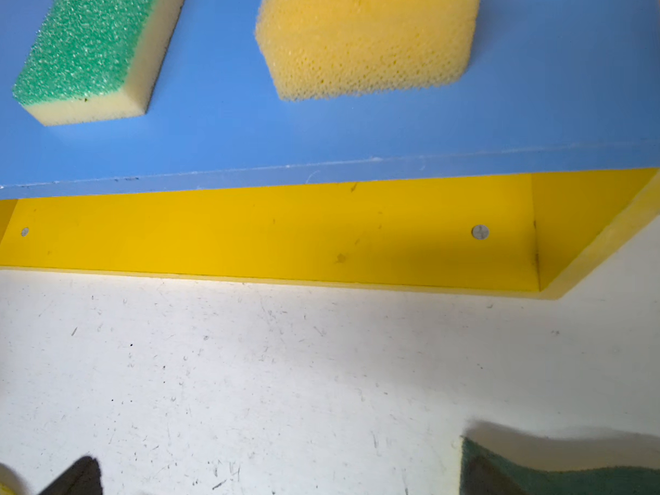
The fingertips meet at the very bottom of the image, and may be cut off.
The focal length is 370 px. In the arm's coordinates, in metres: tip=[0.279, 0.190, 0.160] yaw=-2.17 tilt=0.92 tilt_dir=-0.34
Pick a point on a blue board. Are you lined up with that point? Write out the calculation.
Blue board: at (564, 97)
Going straight down, the gripper lands at: (358, 450)
Offset right in the picture: about 0.090 m
Offset up in the picture: about 0.094 m
Picture right, in the arm's axes = (cos(yaw), sin(yaw)) = (cos(-2.17), sin(-2.17)) = (-0.564, -0.826)
Picture up, in the arm's axes = (-sin(yaw), cos(yaw)) = (0.826, -0.564)
Move = offset right * picture right + offset up * picture up = 0.090 * (-0.564, -0.826) + 0.094 * (0.826, -0.564) = (0.027, -0.127) m
Target = tip + move = (0.279, 0.190) + (0.027, -0.127) = (0.306, 0.063) m
Length of the move = sqrt(0.027^2 + (-0.127)^2) = 0.130 m
Lined up (within 0.02 m)? 0.130 >= 0.02, so no
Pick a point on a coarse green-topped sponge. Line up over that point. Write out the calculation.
Coarse green-topped sponge: at (87, 76)
Going straight down, the gripper lands at: (358, 450)
Offset right in the picture: about -0.084 m
Offset up in the picture: about 0.147 m
Picture right, in the arm's axes = (cos(yaw), sin(yaw)) = (cos(-2.17), sin(-2.17)) = (-0.564, -0.826)
Picture up, in the arm's axes = (-sin(yaw), cos(yaw)) = (0.826, -0.564)
Move = offset right * picture right + offset up * picture up = -0.084 * (-0.564, -0.826) + 0.147 * (0.826, -0.564) = (0.169, -0.014) m
Target = tip + move = (0.279, 0.190) + (0.169, -0.014) = (0.448, 0.176) m
Length of the move = sqrt(0.169^2 + (-0.014)^2) = 0.170 m
Lined up before the move (within 0.02 m)? 0.170 >= 0.02, so no
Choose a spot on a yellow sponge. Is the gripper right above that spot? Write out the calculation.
Yellow sponge: at (366, 24)
Going straight down, the gripper lands at: (358, 450)
Offset right in the picture: about 0.037 m
Offset up in the picture: about 0.118 m
Picture right, in the arm's axes = (cos(yaw), sin(yaw)) = (cos(-2.17), sin(-2.17)) = (-0.564, -0.826)
Picture up, in the arm's axes = (-sin(yaw), cos(yaw)) = (0.826, -0.564)
Move = offset right * picture right + offset up * picture up = 0.037 * (-0.564, -0.826) + 0.118 * (0.826, -0.564) = (0.077, -0.097) m
Target = tip + move = (0.279, 0.190) + (0.077, -0.097) = (0.356, 0.093) m
Length of the move = sqrt(0.077^2 + (-0.097)^2) = 0.124 m
Lined up (within 0.02 m)? 0.124 >= 0.02, so no
